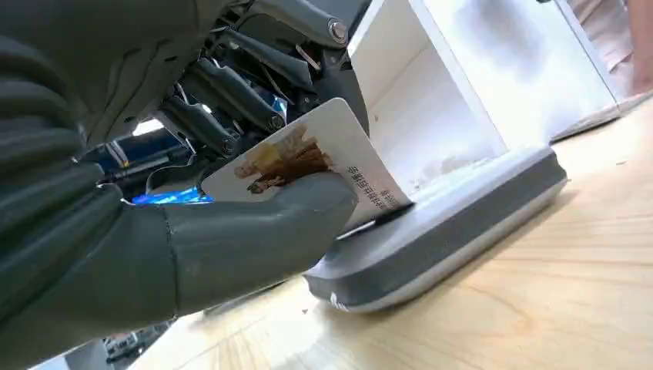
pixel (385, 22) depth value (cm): 41.8
